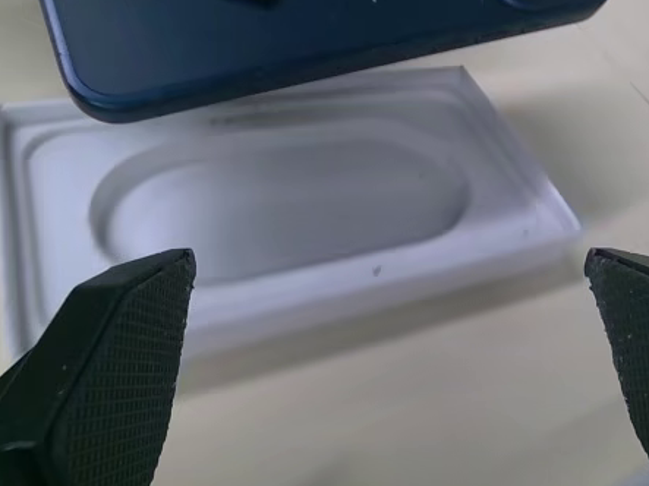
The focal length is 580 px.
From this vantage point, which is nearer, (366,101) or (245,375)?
(245,375)

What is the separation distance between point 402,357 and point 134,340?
10.8 cm

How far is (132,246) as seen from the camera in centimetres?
17.6

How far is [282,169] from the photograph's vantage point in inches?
8.05

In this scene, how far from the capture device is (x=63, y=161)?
0.190 metres

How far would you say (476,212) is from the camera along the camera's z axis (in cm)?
20.5

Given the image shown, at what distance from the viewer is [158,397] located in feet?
0.274

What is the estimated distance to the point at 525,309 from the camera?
184 millimetres

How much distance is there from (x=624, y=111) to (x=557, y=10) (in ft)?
0.386

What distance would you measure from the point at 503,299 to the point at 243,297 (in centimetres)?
8.3

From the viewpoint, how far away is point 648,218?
0.717 feet

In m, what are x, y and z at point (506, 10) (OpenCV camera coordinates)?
(0.051, -0.066, 0.160)

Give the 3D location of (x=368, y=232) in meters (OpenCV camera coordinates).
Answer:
(0.015, -0.004, 0.194)

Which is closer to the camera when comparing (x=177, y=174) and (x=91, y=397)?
(x=91, y=397)

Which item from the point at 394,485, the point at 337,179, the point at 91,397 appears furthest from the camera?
the point at 337,179

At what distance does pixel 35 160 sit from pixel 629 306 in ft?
0.582

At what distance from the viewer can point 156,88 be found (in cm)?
13.2

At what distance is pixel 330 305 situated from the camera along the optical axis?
6.91 inches

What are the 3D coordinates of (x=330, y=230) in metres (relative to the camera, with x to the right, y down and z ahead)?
(0.002, -0.004, 0.192)

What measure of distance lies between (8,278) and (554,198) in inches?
7.28

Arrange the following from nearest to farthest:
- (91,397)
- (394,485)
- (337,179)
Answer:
(91,397), (394,485), (337,179)

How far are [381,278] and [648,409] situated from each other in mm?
106

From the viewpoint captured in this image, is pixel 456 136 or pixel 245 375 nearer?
pixel 245 375
